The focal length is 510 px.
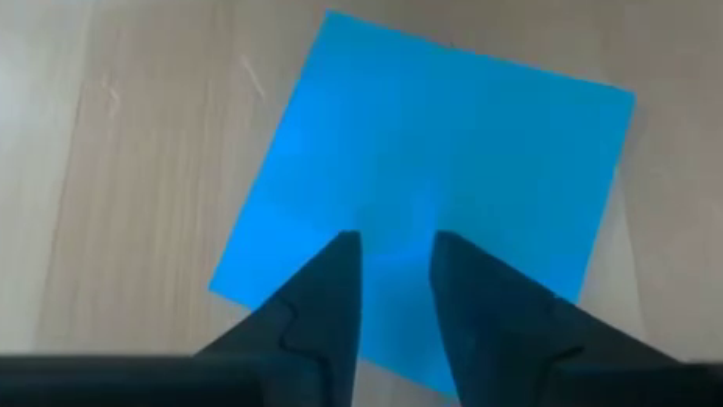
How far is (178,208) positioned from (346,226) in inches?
1.76

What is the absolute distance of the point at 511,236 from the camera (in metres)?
0.103

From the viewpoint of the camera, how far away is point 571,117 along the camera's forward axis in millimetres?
106

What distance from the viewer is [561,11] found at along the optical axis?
0.120 meters

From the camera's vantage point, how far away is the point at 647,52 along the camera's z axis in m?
0.115

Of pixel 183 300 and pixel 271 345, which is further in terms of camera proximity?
pixel 183 300

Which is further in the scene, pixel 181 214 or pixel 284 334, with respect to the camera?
pixel 181 214

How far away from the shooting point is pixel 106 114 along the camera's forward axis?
13.4 centimetres

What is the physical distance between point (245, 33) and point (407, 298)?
82mm

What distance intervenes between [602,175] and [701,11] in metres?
0.050

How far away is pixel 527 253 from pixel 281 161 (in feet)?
0.186

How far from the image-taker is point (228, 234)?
11.9cm

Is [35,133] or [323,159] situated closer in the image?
[323,159]

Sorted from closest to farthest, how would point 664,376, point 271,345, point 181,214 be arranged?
1. point 664,376
2. point 271,345
3. point 181,214

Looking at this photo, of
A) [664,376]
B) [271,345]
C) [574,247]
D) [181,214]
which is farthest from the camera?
[181,214]

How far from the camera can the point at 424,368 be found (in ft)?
0.334

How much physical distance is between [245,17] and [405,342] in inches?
3.66

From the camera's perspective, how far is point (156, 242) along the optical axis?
12.3 cm

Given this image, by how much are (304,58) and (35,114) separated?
78 millimetres

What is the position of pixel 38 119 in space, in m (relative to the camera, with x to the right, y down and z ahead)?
(-0.090, -0.023, 0.137)

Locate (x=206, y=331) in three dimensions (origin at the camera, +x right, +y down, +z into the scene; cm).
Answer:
(-3.6, 2.9, 11.6)

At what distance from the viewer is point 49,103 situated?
0.451 feet

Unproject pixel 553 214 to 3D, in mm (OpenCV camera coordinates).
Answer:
(39, 2, 103)
